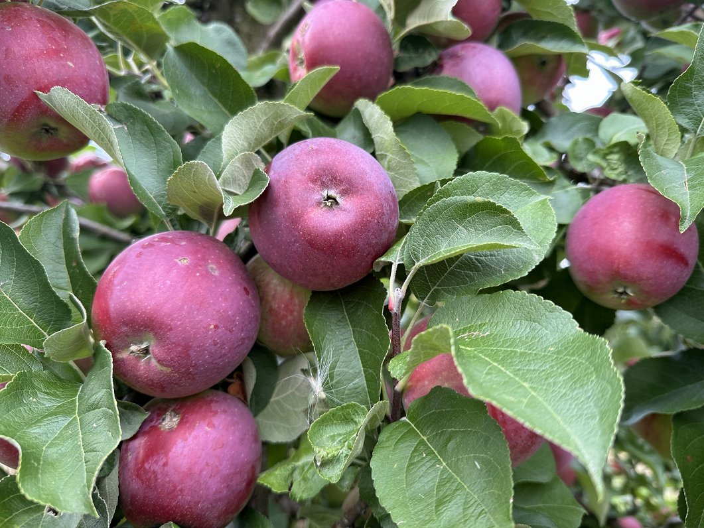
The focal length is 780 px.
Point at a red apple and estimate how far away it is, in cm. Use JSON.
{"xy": [175, 312], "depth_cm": 34.2}
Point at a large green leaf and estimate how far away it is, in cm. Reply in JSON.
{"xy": [537, 357], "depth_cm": 29.8}
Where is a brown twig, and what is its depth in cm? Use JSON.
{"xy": [393, 354], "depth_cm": 35.0}
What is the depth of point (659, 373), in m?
0.46
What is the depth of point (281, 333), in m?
0.40
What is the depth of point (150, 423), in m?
0.36
